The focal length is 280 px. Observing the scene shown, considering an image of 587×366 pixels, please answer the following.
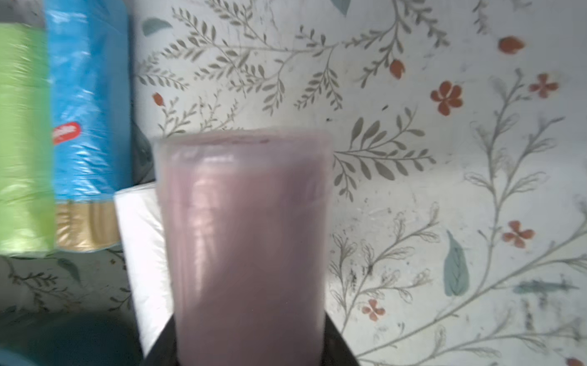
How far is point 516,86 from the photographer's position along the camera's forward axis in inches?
6.59

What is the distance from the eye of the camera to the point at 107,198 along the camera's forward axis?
0.154 metres

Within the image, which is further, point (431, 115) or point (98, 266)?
point (98, 266)

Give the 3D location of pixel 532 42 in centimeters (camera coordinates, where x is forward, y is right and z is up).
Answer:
(16.5, 12.7, 7.1)

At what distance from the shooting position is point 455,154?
17.3 centimetres

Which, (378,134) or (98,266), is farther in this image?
(98,266)

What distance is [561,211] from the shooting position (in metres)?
0.172

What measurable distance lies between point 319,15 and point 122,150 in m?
0.147

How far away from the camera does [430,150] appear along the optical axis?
17.4 centimetres

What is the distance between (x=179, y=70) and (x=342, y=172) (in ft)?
0.413

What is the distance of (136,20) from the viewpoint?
17.7 centimetres

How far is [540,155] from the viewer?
17.0 centimetres

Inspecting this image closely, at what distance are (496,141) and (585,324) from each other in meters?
0.099

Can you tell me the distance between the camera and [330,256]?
0.183 meters

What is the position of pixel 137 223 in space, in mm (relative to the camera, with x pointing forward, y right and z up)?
(148, -88, -21)

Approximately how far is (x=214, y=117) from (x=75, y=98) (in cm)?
8.1

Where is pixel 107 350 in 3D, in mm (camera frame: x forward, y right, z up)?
(163, -113, -95)

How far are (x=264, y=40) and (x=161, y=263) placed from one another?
14.0 centimetres

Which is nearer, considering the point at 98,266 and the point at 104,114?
the point at 104,114

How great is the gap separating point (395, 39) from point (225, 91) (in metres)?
0.108

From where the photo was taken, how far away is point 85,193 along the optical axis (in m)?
0.148
